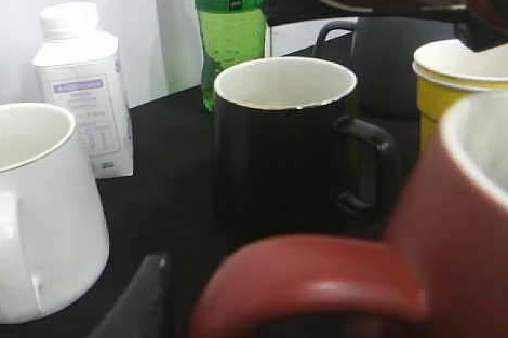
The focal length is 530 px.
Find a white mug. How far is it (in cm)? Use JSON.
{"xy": [8, 194], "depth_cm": 23.4}
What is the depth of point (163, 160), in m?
0.40
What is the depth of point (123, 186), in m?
0.37
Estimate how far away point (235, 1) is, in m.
0.43
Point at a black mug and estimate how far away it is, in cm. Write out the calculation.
Pixel: (284, 122)
Edge pixels: (214, 153), (391, 137)
Apparent size = √((391 - 214)² + (153 - 137)²) = 178 px
True size ≈ 9.6 cm
Depth = focal length × true size / apparent size = 530 × 9.6 / 178 = 28.6 cm
